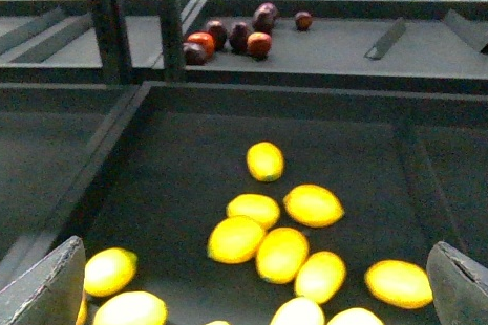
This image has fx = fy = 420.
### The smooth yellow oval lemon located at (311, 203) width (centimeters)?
8.0

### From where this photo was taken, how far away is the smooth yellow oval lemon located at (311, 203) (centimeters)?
65.1

